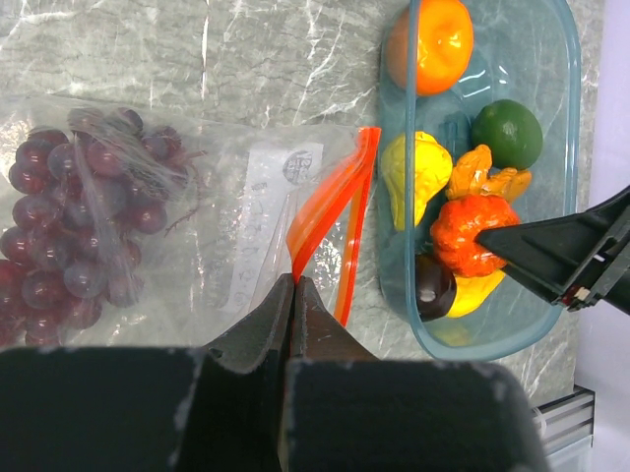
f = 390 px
> I'd like the distance from the camera to the point at (x=143, y=321). Answer in centimetres. Leave out the unit.
27.7
> Pick the nearer of the point at (x=249, y=446) and the point at (x=137, y=265).
point at (x=249, y=446)
> Is the point at (x=45, y=66) nearer to the camera than the point at (x=167, y=89), or the other way round?
point at (x=45, y=66)
> hey which is further back, the point at (x=532, y=330) or the point at (x=540, y=37)
point at (x=540, y=37)
